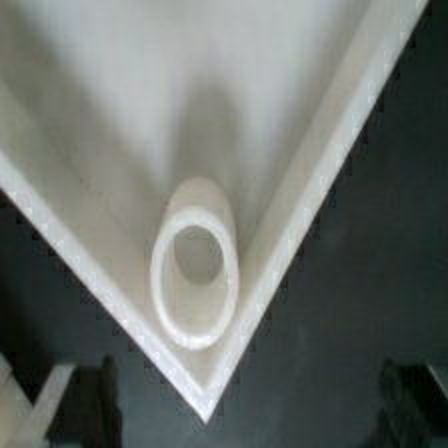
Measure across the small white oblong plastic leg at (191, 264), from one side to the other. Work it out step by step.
Physical size ≈ 3.0 cm
Edges: (151, 264), (237, 264)
Size in pixels = 237 − 151 = 86 px
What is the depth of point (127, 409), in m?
0.157
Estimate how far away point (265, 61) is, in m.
0.131
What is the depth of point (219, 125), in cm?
13.5
